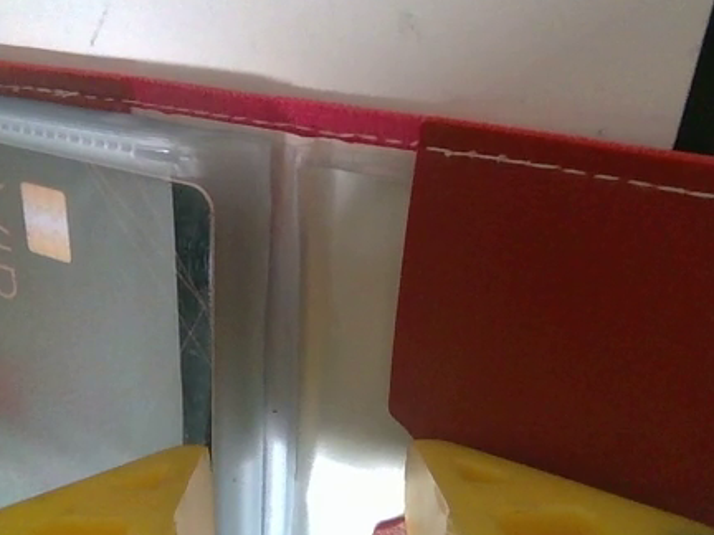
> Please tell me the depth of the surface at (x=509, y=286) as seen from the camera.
7.7 cm
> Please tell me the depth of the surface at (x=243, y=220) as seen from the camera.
8.2 cm
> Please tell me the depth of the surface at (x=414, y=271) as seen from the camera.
8.1 cm
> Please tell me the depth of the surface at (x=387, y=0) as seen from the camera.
7.3 cm
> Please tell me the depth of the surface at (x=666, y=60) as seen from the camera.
6.7 cm
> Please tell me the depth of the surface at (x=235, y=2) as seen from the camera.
7.9 cm
